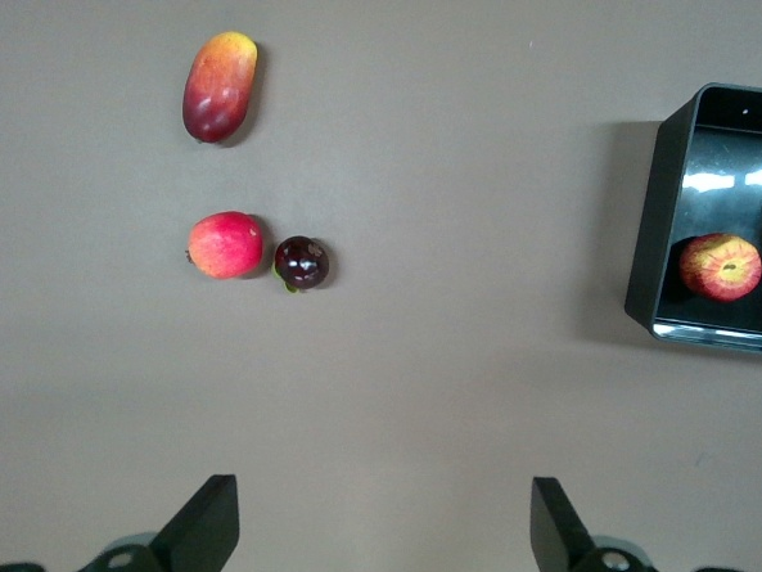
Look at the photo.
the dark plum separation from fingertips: 420 mm
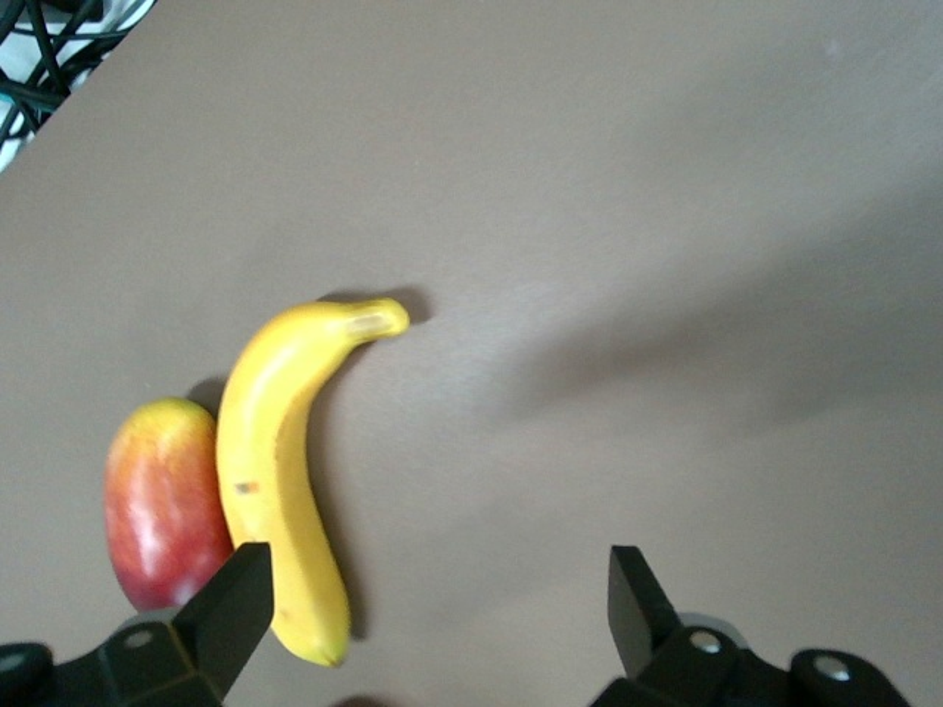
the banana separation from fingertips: 125 mm
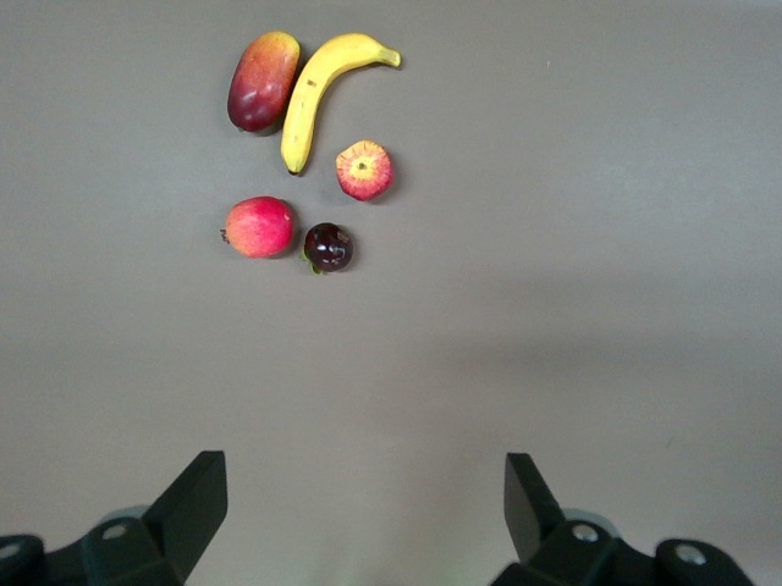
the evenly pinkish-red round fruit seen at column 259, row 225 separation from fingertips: 442 mm
